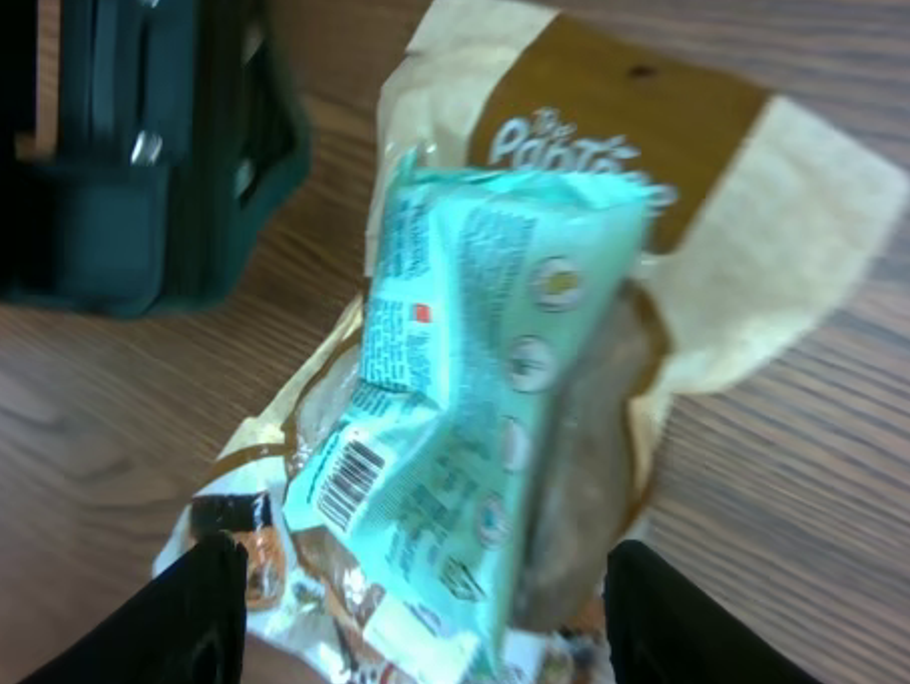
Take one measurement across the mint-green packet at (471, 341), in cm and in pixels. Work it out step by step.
Real span ≈ 12.2 cm
Opposite edges: (385, 586), (532, 170)
Span in the image = √((532 − 385)² + (586 − 170)²) = 441 px
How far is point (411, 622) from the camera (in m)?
0.188
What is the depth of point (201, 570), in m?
0.080
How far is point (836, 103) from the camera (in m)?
0.184
